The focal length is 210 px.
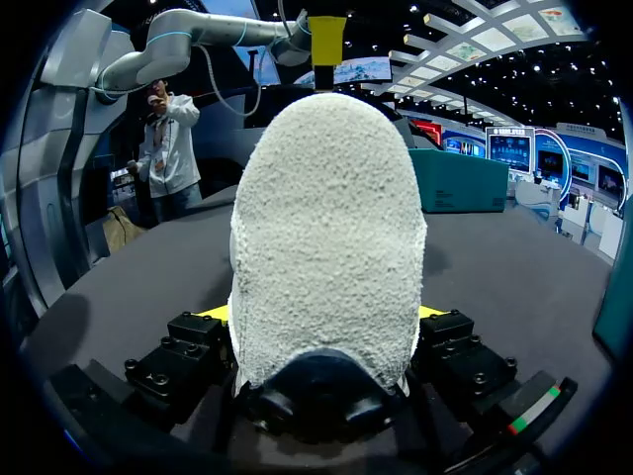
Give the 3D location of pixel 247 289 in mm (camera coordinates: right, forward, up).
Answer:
(-23, 60, -19)

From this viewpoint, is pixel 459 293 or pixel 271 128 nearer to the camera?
pixel 271 128

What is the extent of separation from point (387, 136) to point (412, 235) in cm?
3.3

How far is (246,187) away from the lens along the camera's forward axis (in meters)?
0.063

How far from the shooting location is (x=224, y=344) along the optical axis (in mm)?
72

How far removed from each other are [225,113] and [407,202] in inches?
113.14

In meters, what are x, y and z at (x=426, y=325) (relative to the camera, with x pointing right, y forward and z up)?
(0.042, 0.070, -0.039)

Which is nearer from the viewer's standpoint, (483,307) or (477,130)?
(483,307)

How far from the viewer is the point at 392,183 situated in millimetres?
60

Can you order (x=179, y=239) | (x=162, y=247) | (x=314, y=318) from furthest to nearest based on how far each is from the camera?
(x=179, y=239) → (x=162, y=247) → (x=314, y=318)

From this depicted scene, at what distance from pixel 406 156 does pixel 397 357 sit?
6.7cm

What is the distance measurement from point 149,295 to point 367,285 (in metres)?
0.219

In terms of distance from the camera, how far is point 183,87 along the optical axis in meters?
2.736

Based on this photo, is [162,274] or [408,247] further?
[162,274]

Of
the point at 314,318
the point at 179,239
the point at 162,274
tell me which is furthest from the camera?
the point at 179,239

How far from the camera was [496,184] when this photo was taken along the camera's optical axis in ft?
1.328

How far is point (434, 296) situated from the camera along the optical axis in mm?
162

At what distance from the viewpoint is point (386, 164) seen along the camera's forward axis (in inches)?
2.37

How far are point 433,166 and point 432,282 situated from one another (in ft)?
0.984

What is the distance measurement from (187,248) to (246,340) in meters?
0.269

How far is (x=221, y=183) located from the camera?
243.8 cm

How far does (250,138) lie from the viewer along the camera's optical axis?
2322 millimetres

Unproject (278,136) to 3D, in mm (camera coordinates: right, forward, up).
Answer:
(-14, 61, 29)
